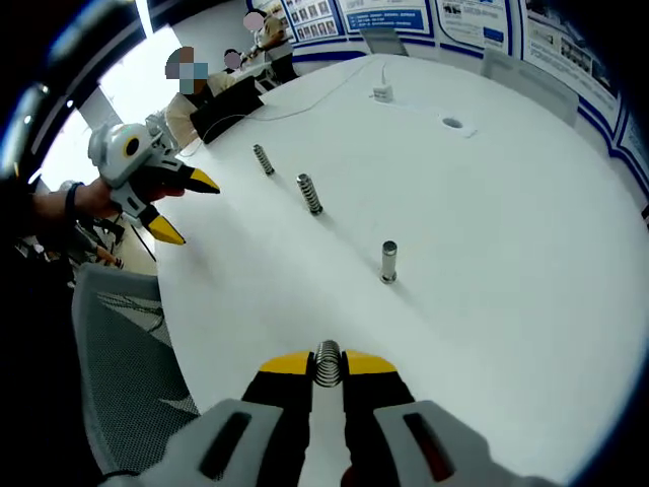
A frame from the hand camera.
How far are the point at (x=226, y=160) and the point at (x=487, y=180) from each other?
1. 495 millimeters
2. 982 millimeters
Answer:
1
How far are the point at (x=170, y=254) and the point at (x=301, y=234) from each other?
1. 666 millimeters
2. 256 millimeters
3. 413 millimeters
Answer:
2
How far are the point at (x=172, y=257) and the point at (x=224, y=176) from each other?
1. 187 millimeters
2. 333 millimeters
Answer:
1
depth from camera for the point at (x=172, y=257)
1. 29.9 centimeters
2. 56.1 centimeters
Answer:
1
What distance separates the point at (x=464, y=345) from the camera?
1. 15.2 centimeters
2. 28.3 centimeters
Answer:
1
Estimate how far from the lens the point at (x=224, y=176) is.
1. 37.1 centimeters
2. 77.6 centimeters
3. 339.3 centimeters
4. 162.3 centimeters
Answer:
1
